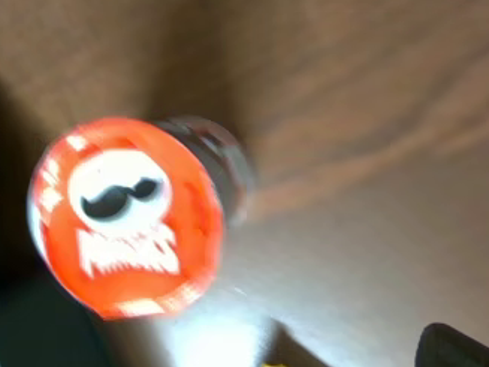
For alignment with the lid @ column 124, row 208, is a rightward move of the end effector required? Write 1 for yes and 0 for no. 0
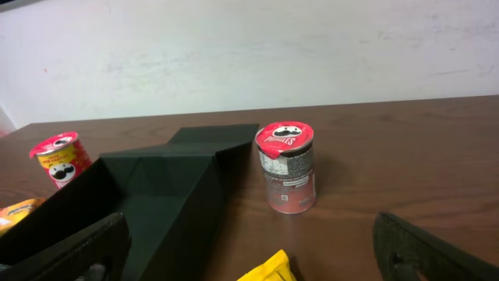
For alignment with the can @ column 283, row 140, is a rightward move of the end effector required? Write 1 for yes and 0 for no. 1
